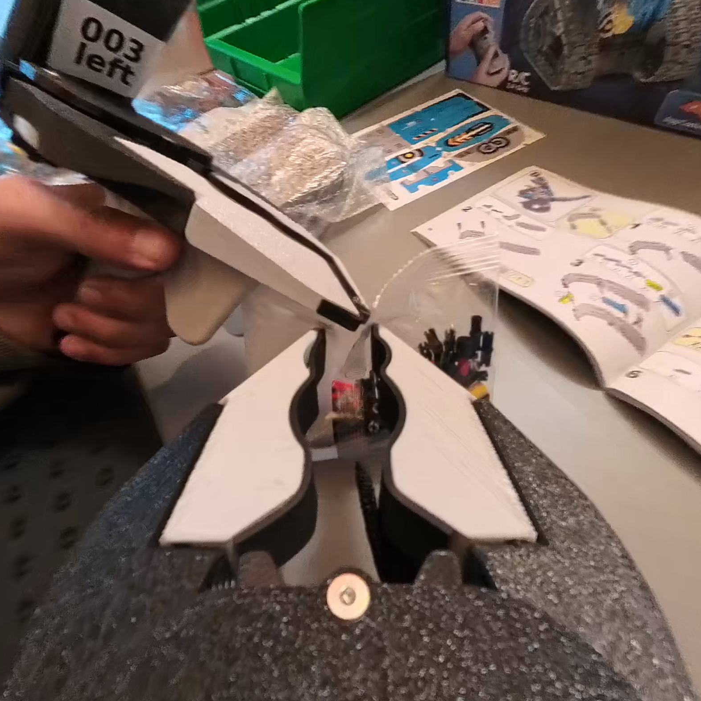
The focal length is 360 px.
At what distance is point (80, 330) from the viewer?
0.548 feet

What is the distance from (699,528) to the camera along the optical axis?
0.159 m

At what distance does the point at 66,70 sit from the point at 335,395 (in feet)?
0.576

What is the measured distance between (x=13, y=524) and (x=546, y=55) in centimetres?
53.7

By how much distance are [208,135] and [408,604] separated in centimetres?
44.4

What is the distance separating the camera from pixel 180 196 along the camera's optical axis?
11.7cm

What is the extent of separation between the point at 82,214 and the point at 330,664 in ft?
0.511

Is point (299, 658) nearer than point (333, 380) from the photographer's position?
Yes

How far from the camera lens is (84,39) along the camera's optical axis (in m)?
0.152

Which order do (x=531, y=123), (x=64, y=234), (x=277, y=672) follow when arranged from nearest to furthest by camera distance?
(x=277, y=672)
(x=64, y=234)
(x=531, y=123)

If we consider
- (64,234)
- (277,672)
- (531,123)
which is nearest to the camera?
(277,672)

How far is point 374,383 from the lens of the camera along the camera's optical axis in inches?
5.36

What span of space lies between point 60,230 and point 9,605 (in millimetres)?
176

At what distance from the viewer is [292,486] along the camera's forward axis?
0.071m

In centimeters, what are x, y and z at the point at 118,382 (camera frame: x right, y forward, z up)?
(-15.3, 23.8, -2.3)

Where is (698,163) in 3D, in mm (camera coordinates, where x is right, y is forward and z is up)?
(279, 293, 147)

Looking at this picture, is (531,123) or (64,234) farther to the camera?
(531,123)

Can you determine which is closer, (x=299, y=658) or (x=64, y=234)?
(x=299, y=658)

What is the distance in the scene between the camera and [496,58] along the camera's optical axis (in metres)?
0.381

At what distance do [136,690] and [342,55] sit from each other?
45.5 centimetres

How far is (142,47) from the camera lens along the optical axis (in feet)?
0.542

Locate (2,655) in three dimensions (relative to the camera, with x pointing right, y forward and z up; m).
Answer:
(-0.154, 0.153, -0.136)

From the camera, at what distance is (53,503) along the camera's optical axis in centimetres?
18.9
